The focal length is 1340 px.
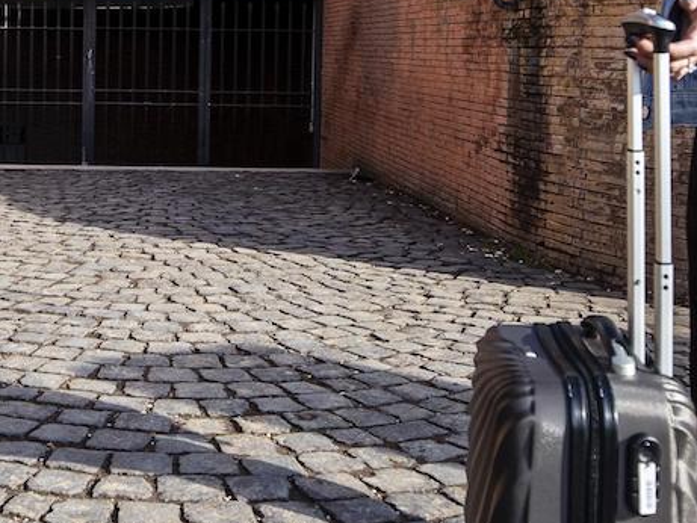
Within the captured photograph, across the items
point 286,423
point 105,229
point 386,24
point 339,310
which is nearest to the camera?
point 286,423

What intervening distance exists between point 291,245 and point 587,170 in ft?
7.60

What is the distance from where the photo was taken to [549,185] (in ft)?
29.8

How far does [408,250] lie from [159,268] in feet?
6.54

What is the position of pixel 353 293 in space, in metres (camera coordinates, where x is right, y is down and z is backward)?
(0.03, 0.19, -7.76)

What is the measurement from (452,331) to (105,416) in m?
2.28

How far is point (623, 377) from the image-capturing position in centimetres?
200

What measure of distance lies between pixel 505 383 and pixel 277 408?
303cm

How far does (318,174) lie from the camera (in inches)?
613

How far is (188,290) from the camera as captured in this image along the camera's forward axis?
7685mm

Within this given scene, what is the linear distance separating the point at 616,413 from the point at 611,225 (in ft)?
21.4

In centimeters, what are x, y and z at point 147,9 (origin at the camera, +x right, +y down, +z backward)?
(-275, -345, -1872)

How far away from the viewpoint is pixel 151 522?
3.73 m

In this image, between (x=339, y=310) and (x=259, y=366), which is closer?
(x=259, y=366)

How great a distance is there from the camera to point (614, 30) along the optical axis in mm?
8361

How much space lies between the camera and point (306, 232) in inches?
416

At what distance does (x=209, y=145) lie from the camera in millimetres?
18324

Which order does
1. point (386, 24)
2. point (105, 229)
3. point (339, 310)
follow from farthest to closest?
point (386, 24)
point (105, 229)
point (339, 310)

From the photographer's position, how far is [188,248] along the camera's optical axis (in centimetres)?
941

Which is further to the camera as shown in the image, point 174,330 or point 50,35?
point 50,35

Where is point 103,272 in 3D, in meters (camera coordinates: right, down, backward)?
(-1.49, 0.07, -8.29)

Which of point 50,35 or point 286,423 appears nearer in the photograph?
point 286,423

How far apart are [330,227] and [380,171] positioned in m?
3.57
